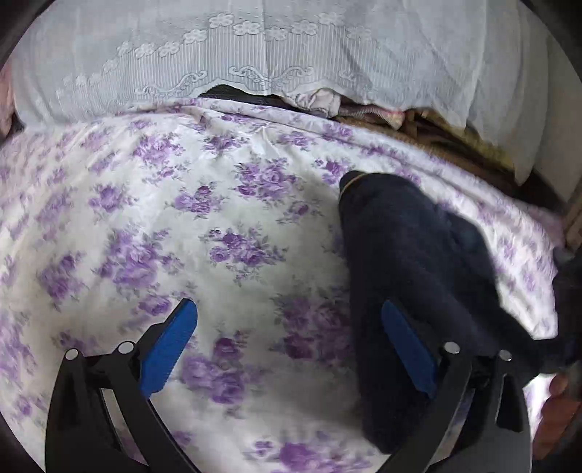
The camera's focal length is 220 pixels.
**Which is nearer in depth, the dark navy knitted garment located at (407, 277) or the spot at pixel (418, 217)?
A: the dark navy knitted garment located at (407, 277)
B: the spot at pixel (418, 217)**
A

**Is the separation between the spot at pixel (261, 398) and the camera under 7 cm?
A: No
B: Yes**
A

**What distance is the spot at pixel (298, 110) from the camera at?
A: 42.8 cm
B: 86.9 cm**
A

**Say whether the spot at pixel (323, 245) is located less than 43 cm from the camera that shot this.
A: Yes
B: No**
A

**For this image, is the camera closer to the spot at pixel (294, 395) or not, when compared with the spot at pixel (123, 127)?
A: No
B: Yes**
B

